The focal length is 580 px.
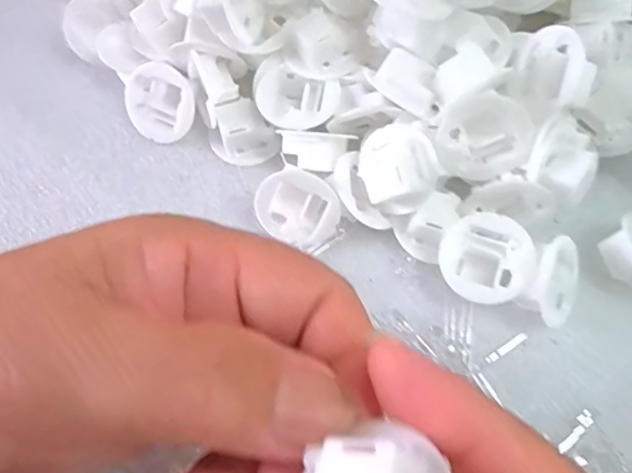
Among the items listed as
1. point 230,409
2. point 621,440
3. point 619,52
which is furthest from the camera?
point 619,52

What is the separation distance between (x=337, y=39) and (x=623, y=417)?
0.577ft

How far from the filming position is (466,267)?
0.728ft

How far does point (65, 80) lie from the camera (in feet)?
0.891

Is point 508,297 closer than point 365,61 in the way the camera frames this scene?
Yes

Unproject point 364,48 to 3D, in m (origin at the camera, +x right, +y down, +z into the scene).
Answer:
(0.019, -0.075, 0.229)

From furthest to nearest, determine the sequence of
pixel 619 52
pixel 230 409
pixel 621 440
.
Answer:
1. pixel 619 52
2. pixel 621 440
3. pixel 230 409

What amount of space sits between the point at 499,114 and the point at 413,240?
5.6 centimetres

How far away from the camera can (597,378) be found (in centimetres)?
21.1

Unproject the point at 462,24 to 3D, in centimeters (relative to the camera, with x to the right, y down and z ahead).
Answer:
(5.5, -8.0, 21.6)

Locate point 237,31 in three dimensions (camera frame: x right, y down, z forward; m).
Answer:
(-0.031, -0.081, 0.229)

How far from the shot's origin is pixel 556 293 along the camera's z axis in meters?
0.214

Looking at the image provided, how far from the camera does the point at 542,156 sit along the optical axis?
8.15 inches

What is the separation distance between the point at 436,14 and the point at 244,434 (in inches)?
6.56

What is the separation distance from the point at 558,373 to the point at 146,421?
0.528 feet

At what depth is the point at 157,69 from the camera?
9.60 inches

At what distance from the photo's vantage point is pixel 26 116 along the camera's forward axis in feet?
0.894

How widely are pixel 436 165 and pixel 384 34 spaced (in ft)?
0.176

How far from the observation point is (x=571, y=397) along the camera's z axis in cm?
20.7

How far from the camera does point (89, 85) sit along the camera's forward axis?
272 millimetres

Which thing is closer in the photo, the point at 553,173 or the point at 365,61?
the point at 553,173

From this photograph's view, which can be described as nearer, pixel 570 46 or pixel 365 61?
pixel 570 46

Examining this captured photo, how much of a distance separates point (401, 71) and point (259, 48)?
60 mm
